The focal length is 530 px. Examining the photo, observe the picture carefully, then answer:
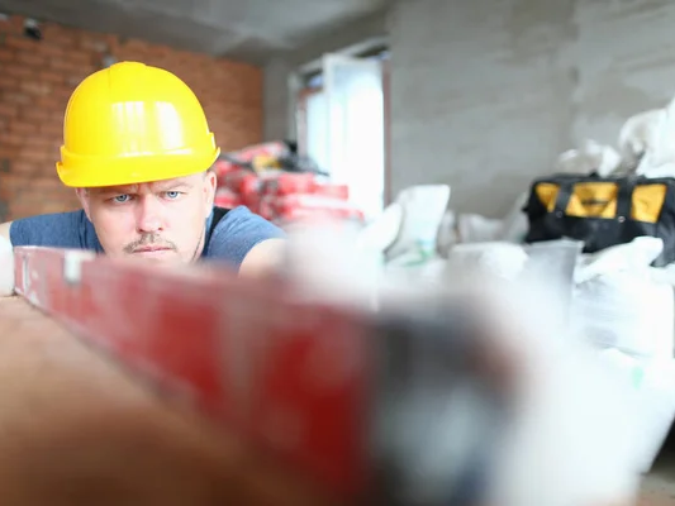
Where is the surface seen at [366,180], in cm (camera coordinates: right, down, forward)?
(28, -70, 512)

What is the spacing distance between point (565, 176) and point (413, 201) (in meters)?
0.74

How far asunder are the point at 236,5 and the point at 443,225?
2.84 meters

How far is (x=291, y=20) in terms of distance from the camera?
4887mm

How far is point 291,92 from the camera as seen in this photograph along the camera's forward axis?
5.81 m

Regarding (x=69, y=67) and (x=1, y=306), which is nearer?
(x=1, y=306)

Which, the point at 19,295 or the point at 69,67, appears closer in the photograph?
the point at 19,295

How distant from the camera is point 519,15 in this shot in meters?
3.64

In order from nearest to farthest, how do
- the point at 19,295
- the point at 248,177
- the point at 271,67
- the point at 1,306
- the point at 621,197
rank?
1. the point at 1,306
2. the point at 19,295
3. the point at 621,197
4. the point at 248,177
5. the point at 271,67

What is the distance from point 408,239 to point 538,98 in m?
1.59

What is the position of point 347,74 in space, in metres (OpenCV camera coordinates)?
(0.09, -1.68, 4.99)

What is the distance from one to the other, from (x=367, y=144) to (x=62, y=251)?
4736mm

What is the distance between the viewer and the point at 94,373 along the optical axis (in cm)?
30

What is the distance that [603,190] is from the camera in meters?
2.14

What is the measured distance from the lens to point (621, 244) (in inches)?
76.8

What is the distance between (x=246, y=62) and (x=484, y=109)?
3.24m

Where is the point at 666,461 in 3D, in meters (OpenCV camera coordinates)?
(1.01, 0.64, 1.64)

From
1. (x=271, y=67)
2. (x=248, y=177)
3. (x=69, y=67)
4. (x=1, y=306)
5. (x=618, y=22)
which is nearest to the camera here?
(x=1, y=306)

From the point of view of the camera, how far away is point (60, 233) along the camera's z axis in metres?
1.24

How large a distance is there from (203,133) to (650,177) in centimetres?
180

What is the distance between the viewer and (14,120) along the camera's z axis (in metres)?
4.67

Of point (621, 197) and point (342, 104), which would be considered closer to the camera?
point (621, 197)

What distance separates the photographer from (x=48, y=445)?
0.24 meters
